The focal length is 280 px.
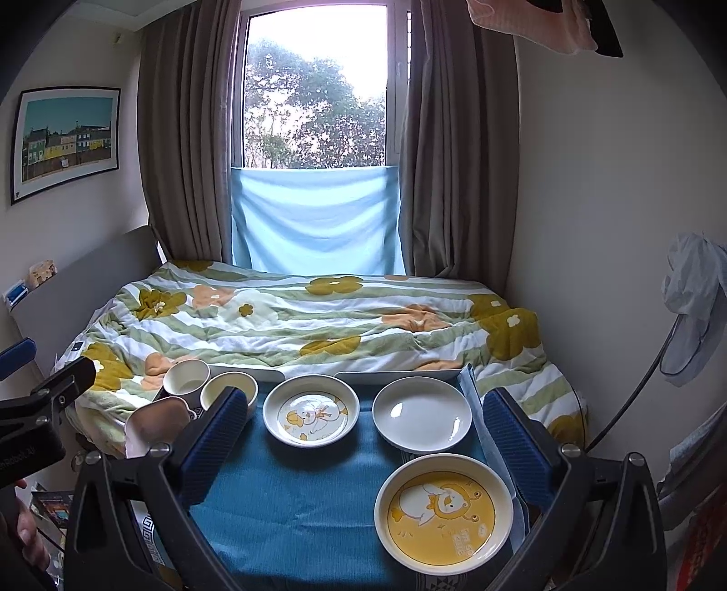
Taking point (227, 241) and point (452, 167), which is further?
point (227, 241)

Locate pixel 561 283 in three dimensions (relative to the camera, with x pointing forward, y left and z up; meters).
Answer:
(0.978, -0.849, 0.115)

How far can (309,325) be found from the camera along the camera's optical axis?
1.08 meters

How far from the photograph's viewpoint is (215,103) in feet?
3.34

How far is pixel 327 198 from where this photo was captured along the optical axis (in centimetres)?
151.1

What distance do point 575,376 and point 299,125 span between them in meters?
1.86

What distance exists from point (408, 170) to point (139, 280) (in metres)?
1.59

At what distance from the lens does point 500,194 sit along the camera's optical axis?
1270mm

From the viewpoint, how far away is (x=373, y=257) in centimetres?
168.9

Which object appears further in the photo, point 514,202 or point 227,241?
point 227,241

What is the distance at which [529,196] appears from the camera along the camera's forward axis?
3.819ft

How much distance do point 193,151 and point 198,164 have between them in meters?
0.08

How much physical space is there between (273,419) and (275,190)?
139.2 cm

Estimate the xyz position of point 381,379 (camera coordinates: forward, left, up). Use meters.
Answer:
(0.552, -0.035, -0.139)

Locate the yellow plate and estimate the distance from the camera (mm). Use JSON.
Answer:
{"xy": [444, 508], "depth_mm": 317}

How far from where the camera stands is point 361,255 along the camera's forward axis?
1.67m

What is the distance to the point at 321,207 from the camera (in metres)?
1.53

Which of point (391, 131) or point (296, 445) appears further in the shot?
point (391, 131)
